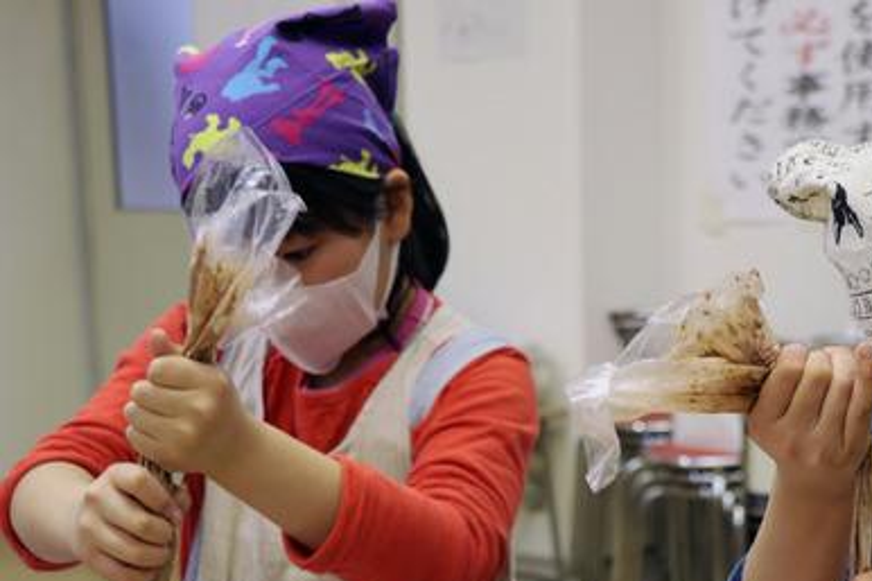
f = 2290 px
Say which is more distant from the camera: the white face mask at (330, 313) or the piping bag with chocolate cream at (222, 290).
The white face mask sits farther back.
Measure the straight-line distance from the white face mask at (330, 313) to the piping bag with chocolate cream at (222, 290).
roughly 325 mm
